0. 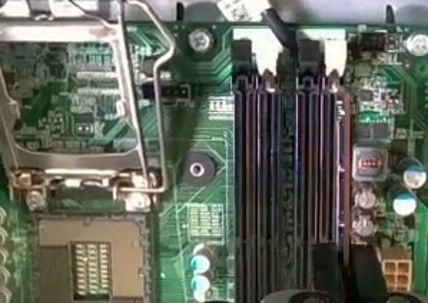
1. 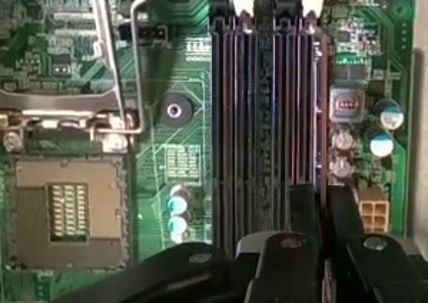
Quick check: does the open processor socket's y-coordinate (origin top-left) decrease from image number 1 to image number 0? no
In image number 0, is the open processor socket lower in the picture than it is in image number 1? yes
